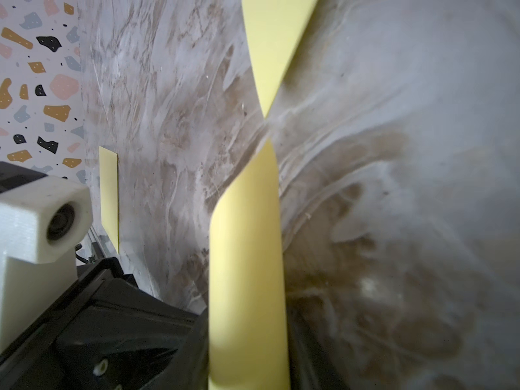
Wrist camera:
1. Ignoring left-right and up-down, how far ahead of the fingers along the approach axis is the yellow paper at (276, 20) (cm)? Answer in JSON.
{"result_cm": 3}
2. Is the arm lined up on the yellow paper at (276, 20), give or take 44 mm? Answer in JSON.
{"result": false}
